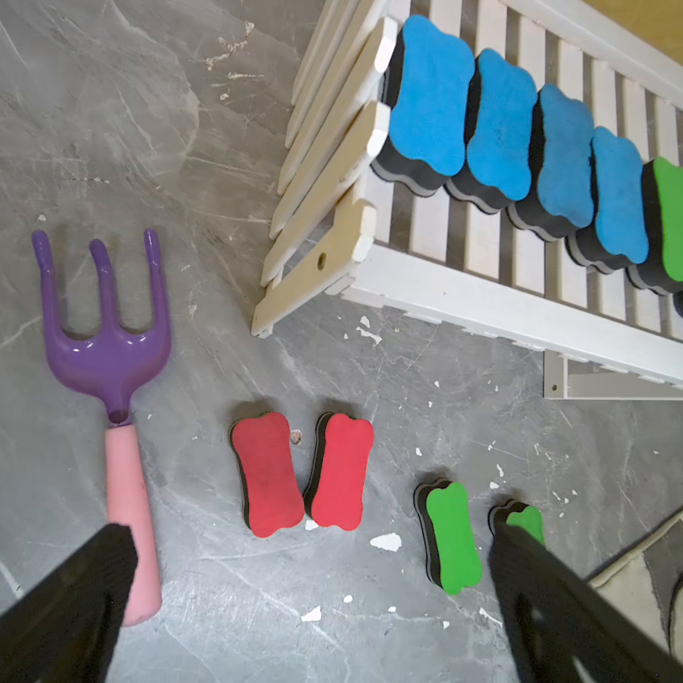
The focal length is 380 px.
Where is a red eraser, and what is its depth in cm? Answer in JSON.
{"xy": [260, 435], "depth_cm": 25.1}
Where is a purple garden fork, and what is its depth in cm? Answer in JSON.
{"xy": [108, 363], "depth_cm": 23.8}
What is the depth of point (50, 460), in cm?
22.8
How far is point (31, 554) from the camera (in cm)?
21.8
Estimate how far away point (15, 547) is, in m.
0.216
